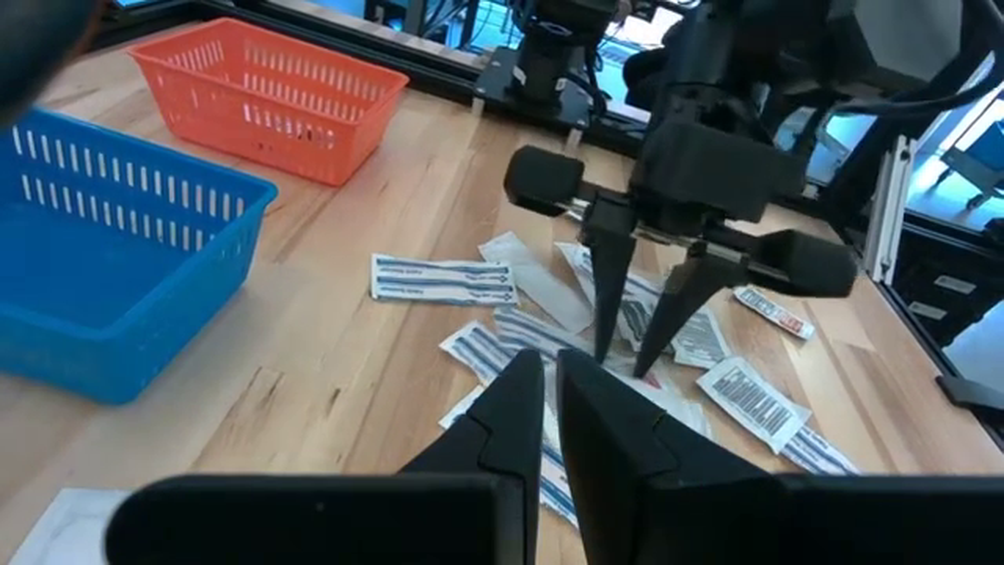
Q1. Figure out the length of the blue-striped packet near column 465, row 283.
A1. 91 millimetres.

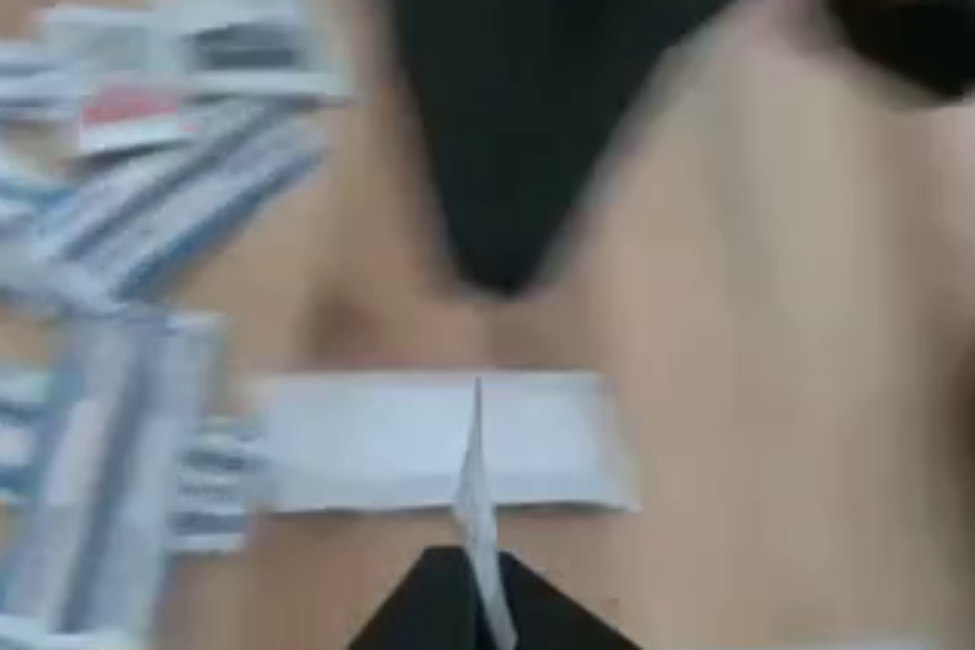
Q2. Figure out the length of the long plain white packet near column 363, row 427.
A2. 86 millimetres.

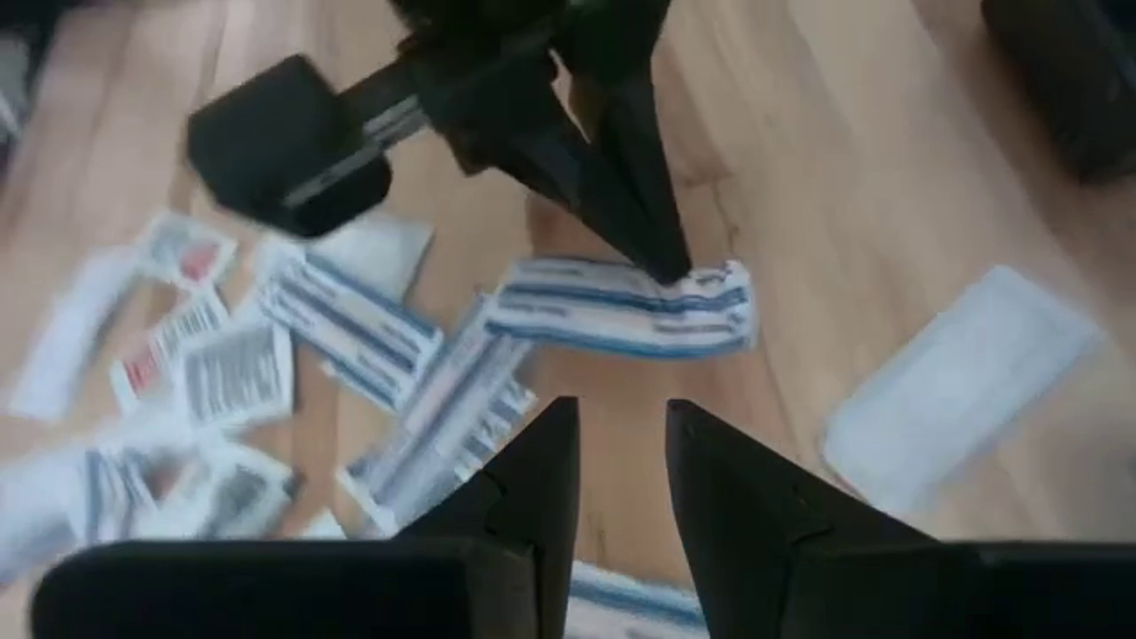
Q3. Figure out the length of the blue-striped white packet near column 577, row 302.
A3. 85 millimetres.

